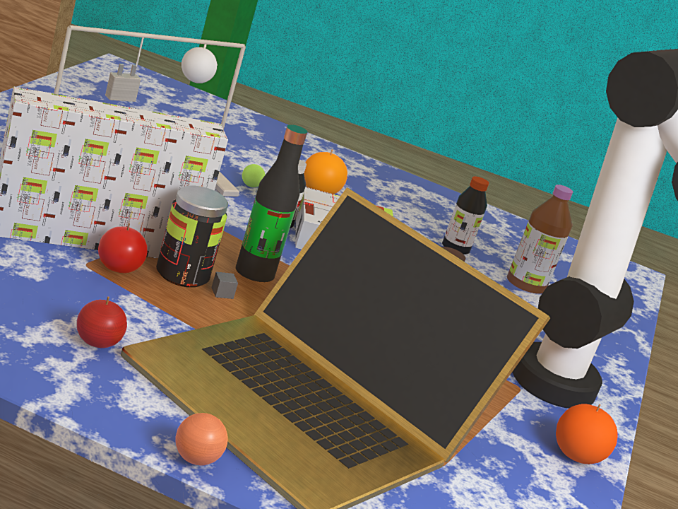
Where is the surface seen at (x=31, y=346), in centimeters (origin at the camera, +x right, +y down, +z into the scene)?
(-36.6, 10.9, 144.8)

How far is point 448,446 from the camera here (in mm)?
1470

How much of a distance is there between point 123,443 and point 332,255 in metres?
0.431

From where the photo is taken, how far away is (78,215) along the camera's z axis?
167.8 cm

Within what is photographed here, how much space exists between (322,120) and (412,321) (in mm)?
3121

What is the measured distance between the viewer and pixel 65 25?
3.115 metres

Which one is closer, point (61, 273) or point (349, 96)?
point (61, 273)

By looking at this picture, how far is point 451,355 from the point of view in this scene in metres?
1.510

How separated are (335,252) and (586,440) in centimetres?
40.7

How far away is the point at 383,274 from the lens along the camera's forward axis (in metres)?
1.590

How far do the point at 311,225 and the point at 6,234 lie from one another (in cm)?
47.2

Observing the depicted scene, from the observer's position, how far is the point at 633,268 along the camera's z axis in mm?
2265

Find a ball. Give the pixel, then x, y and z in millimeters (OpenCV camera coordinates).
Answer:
[253, 175], at (-145, -133, 2054)

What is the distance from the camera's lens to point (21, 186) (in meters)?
1.636

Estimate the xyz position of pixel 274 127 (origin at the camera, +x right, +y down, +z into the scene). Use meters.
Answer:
(-0.127, -0.248, 2.382)

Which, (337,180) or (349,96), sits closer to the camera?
(337,180)

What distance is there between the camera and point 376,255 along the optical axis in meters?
1.604

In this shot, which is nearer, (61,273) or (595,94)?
(61,273)
